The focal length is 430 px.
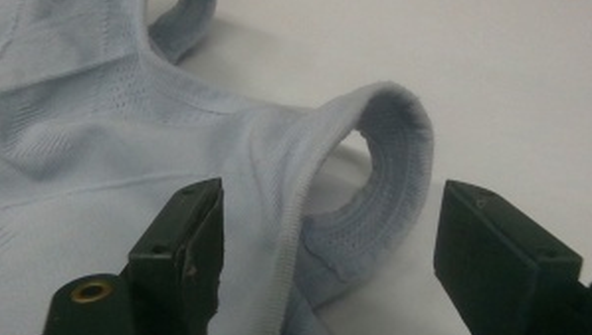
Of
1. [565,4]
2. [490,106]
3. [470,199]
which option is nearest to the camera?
[470,199]

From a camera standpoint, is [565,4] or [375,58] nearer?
[375,58]

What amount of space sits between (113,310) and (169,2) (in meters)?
0.298

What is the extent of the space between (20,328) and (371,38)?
0.256m

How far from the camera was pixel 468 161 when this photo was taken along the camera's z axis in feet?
0.752

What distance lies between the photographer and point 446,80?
272 mm

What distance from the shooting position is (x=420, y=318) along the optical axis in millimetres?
174

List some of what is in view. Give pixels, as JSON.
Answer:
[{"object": "curled ribbed strap", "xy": [365, 169]}]

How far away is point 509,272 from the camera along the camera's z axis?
0.074 meters

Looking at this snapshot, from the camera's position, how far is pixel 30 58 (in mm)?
210

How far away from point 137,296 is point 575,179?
23.1cm

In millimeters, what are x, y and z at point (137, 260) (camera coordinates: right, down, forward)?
(-26, 15, 68)

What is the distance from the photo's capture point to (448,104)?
25.7 cm

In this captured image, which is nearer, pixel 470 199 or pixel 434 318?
pixel 470 199

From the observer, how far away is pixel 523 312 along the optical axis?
7.0cm

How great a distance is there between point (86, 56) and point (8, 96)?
1.63 inches

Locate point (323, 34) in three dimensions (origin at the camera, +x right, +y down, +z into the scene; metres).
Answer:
(0.019, -0.090, 0.298)

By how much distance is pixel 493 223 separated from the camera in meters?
0.080
